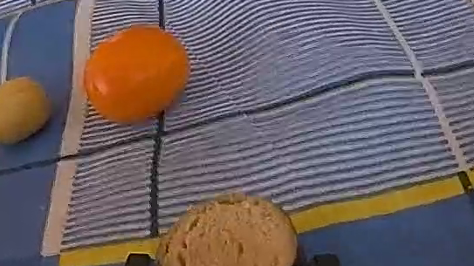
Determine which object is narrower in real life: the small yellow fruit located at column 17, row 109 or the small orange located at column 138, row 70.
the small yellow fruit
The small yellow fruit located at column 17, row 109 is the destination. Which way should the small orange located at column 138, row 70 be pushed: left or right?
left
